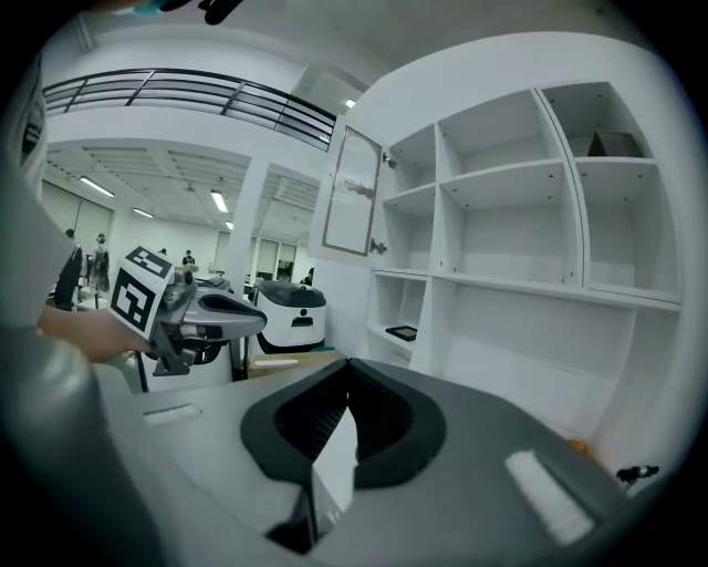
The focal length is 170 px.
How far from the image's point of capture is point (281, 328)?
1.104m

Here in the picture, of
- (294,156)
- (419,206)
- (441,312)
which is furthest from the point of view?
(294,156)

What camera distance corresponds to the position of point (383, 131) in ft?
3.614

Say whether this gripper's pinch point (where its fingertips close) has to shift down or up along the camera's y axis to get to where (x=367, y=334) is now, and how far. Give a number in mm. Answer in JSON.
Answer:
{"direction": "down", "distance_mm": 201}

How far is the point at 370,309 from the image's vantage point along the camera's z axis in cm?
73.9

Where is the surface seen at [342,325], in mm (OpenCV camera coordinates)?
(-70, 383, 1390)

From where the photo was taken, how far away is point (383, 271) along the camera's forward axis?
2.267ft

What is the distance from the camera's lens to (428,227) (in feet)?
2.543

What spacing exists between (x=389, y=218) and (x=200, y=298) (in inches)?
30.28

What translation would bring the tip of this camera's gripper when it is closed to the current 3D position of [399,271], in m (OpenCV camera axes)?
(0.193, -0.083, 0.511)

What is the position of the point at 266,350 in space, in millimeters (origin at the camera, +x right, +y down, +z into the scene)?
(-603, 504, 1069)

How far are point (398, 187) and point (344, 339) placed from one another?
3.792ft

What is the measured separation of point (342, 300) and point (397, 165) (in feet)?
3.526

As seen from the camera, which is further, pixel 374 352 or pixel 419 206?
pixel 374 352

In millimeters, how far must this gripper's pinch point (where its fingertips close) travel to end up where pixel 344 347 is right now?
1321

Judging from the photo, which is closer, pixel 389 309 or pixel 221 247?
pixel 389 309

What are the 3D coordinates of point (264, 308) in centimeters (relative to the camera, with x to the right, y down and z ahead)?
(-61.5, 20.5, 111.8)

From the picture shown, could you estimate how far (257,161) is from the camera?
1.500 meters

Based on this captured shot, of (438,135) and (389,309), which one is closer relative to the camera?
(438,135)

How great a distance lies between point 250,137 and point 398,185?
6.262 feet

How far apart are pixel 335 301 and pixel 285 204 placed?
99.25 inches

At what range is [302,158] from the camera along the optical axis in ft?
5.716

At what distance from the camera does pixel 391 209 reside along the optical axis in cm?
76.1

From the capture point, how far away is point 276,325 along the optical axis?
1.096m

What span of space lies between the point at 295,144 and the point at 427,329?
234.2cm

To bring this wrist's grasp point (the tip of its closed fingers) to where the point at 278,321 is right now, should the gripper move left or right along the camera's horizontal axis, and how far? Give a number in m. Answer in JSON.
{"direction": "left", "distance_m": 0.498}

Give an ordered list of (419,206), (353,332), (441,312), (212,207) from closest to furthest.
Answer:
1. (441,312)
2. (419,206)
3. (353,332)
4. (212,207)
